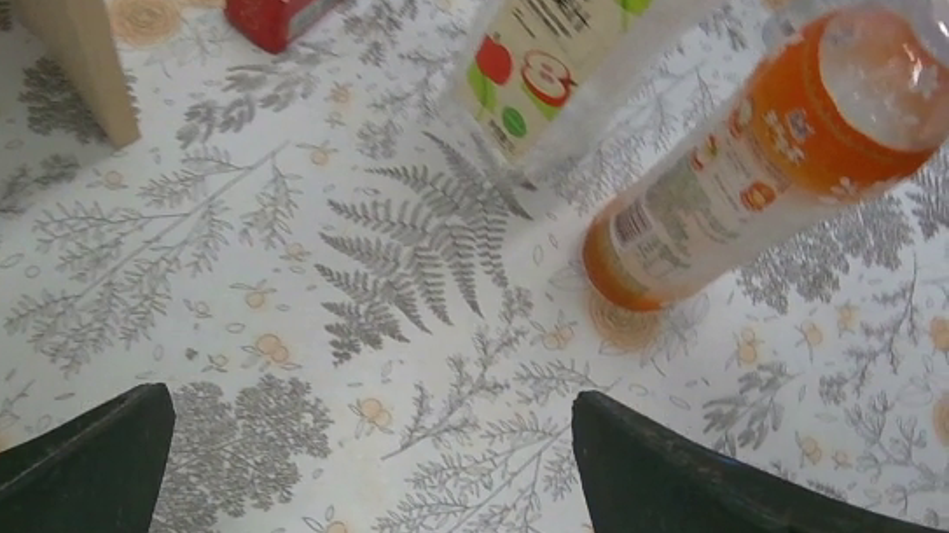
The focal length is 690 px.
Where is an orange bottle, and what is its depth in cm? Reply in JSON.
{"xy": [838, 116], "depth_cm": 21.9}
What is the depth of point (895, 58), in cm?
21.1
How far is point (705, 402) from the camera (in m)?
0.38
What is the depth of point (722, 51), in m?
0.45
